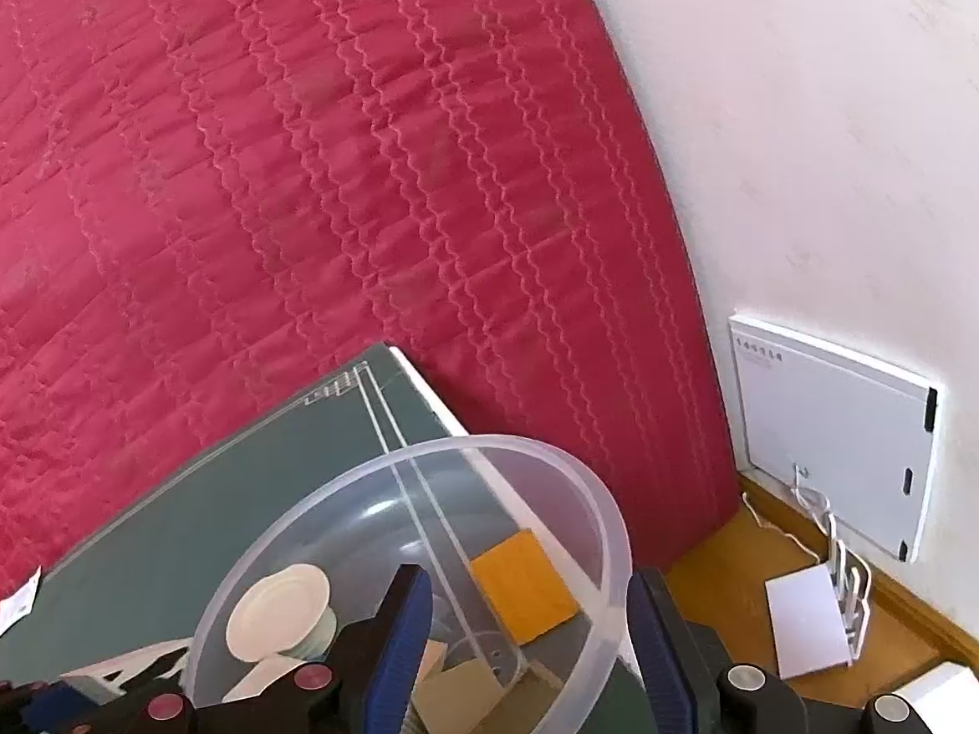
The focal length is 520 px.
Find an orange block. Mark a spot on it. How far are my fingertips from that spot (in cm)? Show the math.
Where the fingertips would meet: at (530, 585), depth ≈ 12.9 cm
Orange block: at (517, 577), depth ≈ 20.5 cm
Ahead = object depth − fingertip depth = 20.5 − 12.9 = 7.6 cm
Right of the fingertips ≈ -0.5 cm
Down from the fingertips ≈ 1.8 cm
Total distance = √(ahead² + right² + down²) = √(7.6² + (-0.5)² + 1.8²) = 7.8 cm
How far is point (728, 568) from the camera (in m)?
1.01
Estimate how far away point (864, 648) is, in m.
0.73
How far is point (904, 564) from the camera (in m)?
0.68
